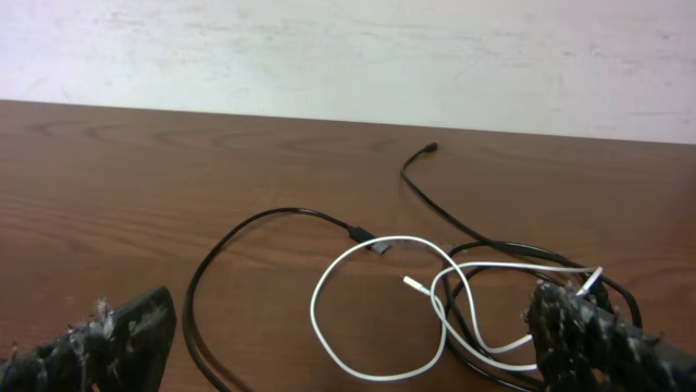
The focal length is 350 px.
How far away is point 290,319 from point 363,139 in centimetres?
34.1

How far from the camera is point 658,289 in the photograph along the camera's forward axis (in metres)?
0.316

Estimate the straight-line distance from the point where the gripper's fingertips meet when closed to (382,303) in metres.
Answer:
0.211

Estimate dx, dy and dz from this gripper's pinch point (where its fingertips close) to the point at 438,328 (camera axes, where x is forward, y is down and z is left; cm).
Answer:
(18.2, 7.0, -7.4)

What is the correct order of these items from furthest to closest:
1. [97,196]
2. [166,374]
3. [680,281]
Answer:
1. [97,196]
2. [680,281]
3. [166,374]

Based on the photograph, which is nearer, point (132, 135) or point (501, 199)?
point (501, 199)

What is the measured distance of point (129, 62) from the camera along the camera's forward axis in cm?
58.6

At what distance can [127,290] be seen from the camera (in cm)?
29.9

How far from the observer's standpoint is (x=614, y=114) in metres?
0.561

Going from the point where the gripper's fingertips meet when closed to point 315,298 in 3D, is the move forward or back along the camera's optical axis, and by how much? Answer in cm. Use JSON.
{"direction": "forward", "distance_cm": 20.3}

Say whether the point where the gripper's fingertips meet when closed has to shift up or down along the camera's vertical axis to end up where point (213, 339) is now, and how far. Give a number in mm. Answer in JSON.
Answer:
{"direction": "down", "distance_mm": 74}

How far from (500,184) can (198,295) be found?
376 mm

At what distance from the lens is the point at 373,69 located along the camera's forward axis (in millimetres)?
558

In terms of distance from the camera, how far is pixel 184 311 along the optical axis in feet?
0.922

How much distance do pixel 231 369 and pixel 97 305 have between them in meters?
0.132

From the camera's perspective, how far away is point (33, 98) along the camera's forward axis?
25.17 inches

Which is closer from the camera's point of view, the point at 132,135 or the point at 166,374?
the point at 166,374

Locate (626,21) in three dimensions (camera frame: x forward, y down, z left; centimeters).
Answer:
(49.1, -24.3, -39.6)

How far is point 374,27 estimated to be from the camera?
52.5cm

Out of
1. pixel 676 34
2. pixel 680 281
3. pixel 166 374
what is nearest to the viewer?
pixel 166 374

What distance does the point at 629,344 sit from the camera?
64 mm

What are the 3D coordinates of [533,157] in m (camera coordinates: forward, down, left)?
(0.522, -0.055, -0.281)

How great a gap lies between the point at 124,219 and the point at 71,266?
0.071 meters

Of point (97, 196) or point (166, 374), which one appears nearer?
point (166, 374)

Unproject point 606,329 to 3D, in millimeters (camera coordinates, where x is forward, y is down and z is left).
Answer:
(68, 26, -51)

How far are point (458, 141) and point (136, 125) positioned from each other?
524 mm

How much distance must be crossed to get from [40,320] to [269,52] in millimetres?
447
